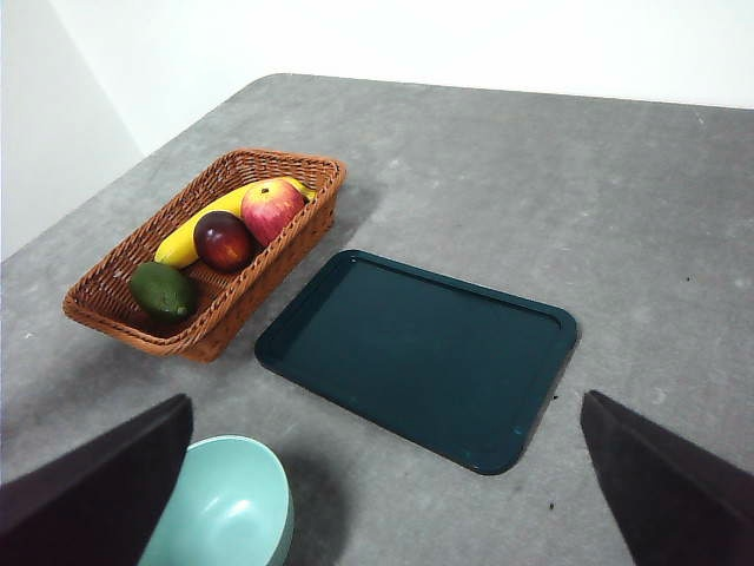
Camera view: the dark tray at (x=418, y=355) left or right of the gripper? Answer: Right
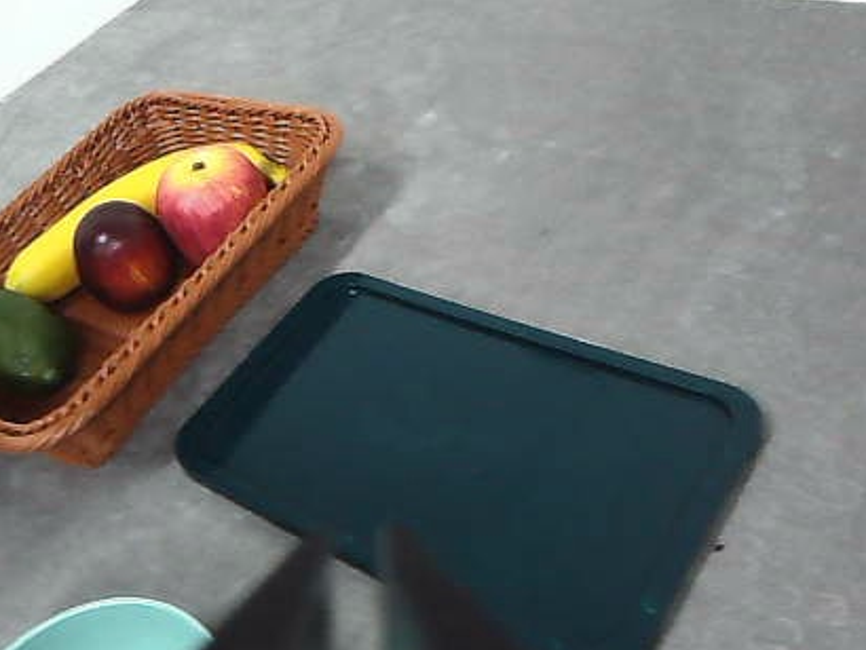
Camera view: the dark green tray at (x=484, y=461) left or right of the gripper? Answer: Right
